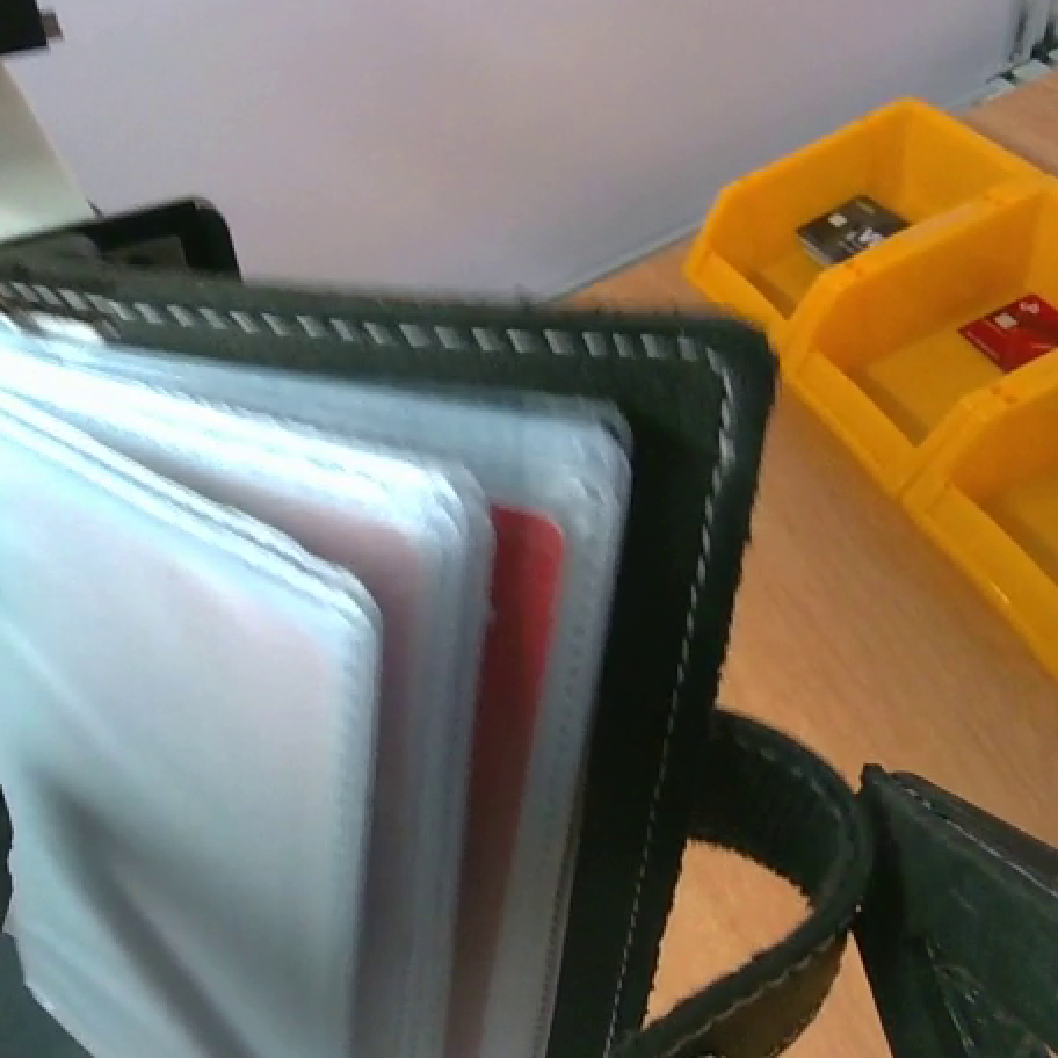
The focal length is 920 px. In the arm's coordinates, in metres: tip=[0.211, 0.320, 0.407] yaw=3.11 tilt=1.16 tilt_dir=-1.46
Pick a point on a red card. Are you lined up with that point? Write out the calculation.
Red card: at (520, 715)
Where the gripper would land if it went straight down: (426, 822)
Error right in the picture ≈ 0.016 m
Error up in the picture ≈ -0.001 m
Picture right, in the arm's axes = (cos(yaw), sin(yaw)) = (cos(3.11), sin(3.11)) = (-1.000, 0.032)
Picture up, in the arm's axes = (-sin(yaw), cos(yaw)) = (-0.032, -1.000)
Move = error right × picture right + error up × picture up = 0.016 × (-1.000, 0.032) + (-0.001) × (-0.032, -1.000) = (-0.016, 0.002) m
Goal = tip + move = (0.211, 0.320) + (-0.016, 0.002) = (0.195, 0.322) m
Distance to move = √((-0.016)² + 0.002²) = 0.016 m
Lined up (within 0.02 m)? 0.016 < 0.02, so yes
